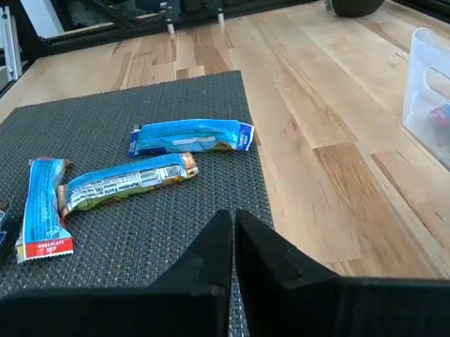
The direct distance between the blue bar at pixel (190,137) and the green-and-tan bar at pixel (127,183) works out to 7.6 cm.
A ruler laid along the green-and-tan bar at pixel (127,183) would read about 11.8 cm.
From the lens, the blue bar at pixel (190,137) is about 29.8 cm away.
